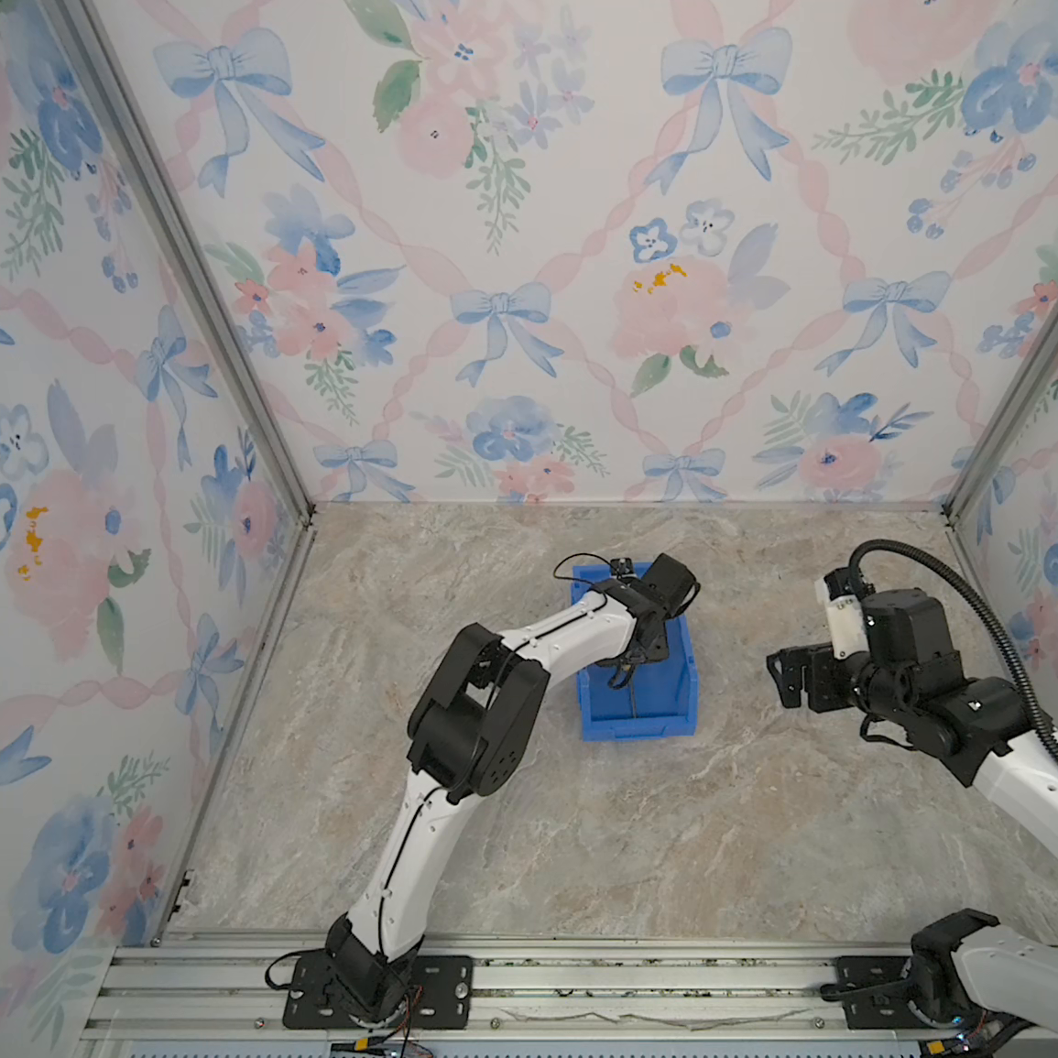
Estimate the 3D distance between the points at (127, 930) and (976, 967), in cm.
91.5
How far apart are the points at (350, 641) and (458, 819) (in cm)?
51.0
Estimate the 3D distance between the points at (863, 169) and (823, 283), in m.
0.14
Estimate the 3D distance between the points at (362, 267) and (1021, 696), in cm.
90.9
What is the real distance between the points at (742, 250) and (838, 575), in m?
0.49
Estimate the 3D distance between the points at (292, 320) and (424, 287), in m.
0.20
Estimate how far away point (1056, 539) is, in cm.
100.4
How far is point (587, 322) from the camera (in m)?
1.00
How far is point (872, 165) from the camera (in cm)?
83.4
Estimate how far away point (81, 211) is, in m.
0.74
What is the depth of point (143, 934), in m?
0.84
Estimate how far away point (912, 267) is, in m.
0.93
